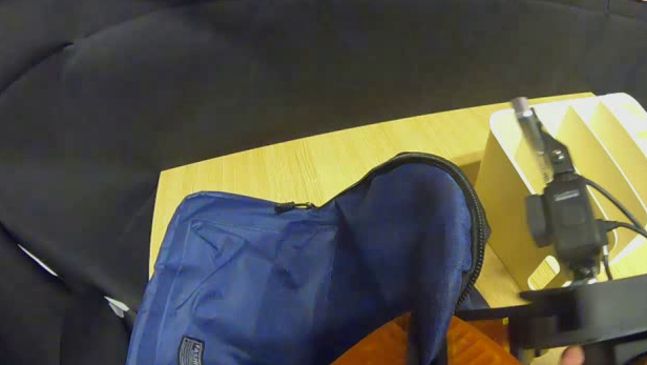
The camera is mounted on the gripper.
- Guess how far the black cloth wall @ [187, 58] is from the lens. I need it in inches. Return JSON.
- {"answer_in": 17.7}
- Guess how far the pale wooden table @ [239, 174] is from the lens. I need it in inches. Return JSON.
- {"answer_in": 24.6}
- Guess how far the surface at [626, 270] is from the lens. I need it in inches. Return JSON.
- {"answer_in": 14.4}
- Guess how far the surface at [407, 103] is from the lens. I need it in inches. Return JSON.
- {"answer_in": 24.7}
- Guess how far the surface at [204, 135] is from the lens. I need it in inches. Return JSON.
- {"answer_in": 23.4}
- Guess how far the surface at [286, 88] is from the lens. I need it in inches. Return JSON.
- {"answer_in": 21.3}
